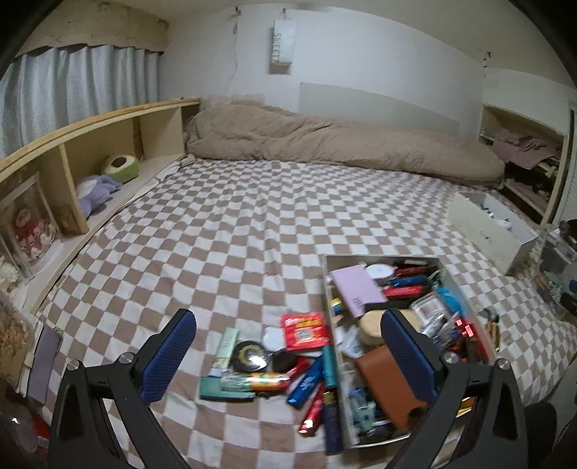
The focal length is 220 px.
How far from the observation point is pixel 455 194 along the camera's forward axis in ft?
1.885

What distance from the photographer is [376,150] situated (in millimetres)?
952

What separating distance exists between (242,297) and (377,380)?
0.250m

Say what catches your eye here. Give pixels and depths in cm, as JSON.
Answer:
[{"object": "box", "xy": [446, 276], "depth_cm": 36.8}, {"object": "checkered bed", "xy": [224, 245], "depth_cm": 47.4}, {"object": "red packet", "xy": [305, 330], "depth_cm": 30.8}, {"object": "red tube", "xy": [314, 411], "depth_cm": 21.2}, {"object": "blue tube", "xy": [307, 381], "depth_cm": 24.8}, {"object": "black round compact", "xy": [251, 356], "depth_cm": 25.9}]

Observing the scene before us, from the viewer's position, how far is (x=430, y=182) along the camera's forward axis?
3.019ft

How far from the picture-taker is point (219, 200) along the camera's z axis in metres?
0.636

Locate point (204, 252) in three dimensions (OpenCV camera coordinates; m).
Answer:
(-0.173, 0.011, 0.446)

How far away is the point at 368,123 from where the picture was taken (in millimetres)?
1049

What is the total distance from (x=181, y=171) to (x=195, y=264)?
1.919 feet

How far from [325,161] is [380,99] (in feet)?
2.059

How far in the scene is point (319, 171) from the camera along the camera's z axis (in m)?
0.903

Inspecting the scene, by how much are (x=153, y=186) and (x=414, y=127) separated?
1.490 m

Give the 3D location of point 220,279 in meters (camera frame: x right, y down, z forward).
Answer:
(-0.120, 0.059, 0.390)

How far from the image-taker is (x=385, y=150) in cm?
94.4

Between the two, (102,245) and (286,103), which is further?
(286,103)

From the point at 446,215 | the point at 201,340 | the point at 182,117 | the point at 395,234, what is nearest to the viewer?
the point at 201,340

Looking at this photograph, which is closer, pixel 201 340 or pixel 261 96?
pixel 201 340

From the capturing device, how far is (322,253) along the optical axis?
477mm
